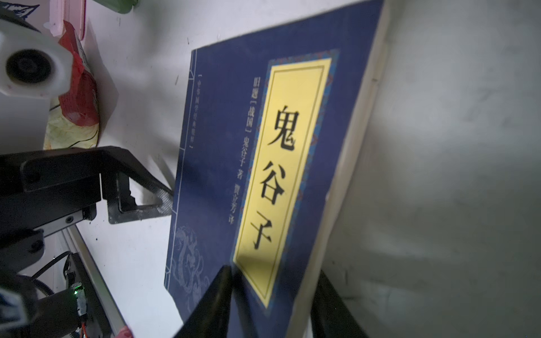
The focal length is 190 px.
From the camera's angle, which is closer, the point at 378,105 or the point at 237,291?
the point at 378,105

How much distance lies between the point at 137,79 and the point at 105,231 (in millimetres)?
217

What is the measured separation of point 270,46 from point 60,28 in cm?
41.8

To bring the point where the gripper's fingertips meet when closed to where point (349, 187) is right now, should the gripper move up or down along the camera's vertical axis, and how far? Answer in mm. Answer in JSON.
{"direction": "up", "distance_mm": 41}

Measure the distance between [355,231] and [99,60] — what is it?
382 millimetres

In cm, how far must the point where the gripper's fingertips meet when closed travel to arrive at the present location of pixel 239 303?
2.3

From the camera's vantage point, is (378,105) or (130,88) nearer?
(378,105)

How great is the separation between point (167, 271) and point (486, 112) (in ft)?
0.696

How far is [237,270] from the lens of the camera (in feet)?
0.331

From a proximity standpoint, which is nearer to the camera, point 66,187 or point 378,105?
point 378,105

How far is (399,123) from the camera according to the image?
7.3cm

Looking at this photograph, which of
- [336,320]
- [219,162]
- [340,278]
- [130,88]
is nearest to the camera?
[336,320]

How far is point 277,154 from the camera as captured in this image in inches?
3.31

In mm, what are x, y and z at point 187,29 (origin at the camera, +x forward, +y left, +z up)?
(148, 64, 99)

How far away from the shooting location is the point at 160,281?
190 millimetres

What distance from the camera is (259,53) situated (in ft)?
0.312

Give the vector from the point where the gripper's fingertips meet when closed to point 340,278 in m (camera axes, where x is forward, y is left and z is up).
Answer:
(-0.005, -0.034, 0.001)

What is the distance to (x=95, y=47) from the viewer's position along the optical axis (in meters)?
0.285

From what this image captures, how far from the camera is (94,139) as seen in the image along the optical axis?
0.906 feet

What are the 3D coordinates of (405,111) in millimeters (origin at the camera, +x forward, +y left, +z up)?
(71, -51, 19)

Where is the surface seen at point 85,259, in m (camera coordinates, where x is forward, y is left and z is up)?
(0.343, 0.332, -0.157)

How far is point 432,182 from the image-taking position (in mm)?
69

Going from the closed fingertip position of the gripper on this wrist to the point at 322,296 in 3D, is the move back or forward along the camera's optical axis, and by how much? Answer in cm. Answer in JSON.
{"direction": "back", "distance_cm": 2.1}

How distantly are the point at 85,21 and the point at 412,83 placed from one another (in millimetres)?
474

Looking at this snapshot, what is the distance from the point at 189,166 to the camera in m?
0.142

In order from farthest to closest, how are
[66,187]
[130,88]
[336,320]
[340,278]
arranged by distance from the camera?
[130,88] → [66,187] → [340,278] → [336,320]
